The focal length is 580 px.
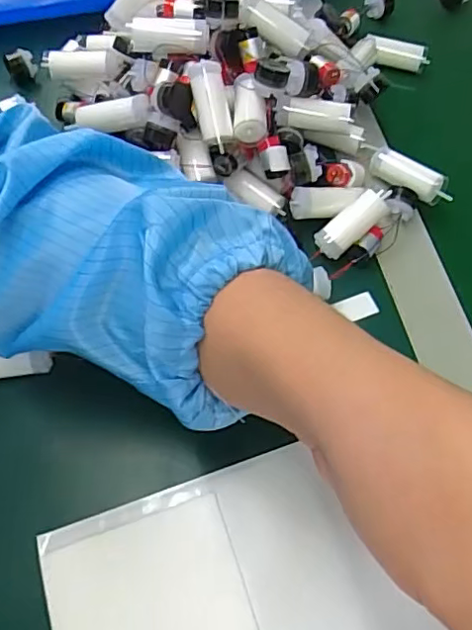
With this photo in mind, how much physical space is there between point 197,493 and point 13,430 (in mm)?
106

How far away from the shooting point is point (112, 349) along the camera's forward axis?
0.851 feet

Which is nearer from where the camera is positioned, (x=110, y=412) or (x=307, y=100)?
(x=110, y=412)

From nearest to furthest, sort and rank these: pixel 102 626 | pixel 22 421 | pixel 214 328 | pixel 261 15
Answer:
pixel 214 328, pixel 102 626, pixel 22 421, pixel 261 15

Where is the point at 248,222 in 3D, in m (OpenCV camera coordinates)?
(0.005, -0.037, 0.232)

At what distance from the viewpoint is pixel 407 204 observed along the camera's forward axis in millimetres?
380

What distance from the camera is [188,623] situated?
29.3 centimetres

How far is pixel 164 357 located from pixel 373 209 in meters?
0.192

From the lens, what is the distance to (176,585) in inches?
11.74

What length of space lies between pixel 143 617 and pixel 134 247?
0.181 metres

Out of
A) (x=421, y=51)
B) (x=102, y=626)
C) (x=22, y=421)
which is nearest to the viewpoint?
(x=102, y=626)

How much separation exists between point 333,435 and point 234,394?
60 millimetres

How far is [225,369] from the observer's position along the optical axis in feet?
0.738

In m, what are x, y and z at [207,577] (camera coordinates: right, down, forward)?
(-0.014, 0.128, 0.299)

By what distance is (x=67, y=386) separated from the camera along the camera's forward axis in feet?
1.105

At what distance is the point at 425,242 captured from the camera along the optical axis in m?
0.388

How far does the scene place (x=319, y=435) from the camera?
0.188 meters

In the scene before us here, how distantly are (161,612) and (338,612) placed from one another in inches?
3.33

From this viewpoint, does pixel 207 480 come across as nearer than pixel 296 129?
Yes

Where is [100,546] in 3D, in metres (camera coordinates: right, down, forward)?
(-0.067, 0.114, 0.303)

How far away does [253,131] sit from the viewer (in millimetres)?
352

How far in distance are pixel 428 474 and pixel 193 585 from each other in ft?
0.555

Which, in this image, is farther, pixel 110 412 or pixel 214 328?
pixel 110 412
